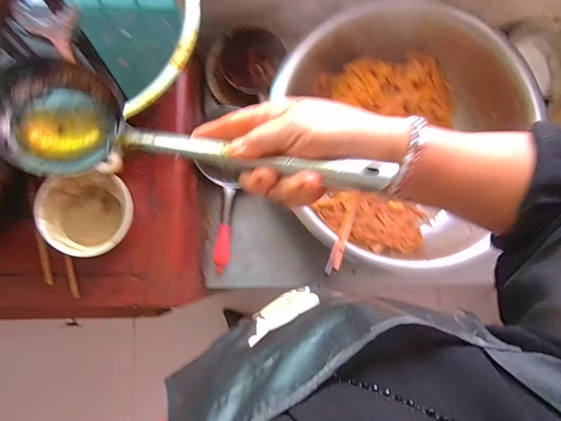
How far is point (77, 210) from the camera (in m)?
0.52
